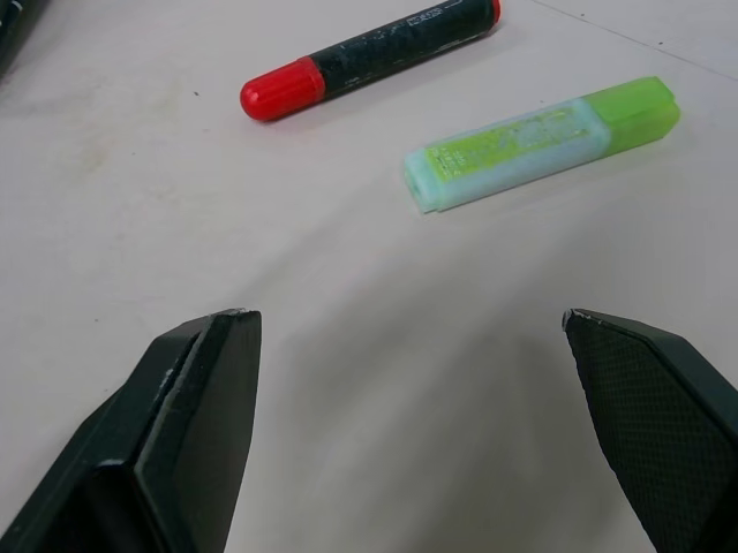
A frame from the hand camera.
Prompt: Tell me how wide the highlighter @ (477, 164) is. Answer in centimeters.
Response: ~2.3 centimeters

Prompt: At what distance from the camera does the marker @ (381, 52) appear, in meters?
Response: ~0.178 meters

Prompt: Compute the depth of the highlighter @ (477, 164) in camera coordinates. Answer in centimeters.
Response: ~15.1 centimeters

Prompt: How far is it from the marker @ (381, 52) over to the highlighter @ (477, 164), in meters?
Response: ~0.066 meters

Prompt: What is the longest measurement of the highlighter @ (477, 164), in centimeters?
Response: ~10.1 centimeters

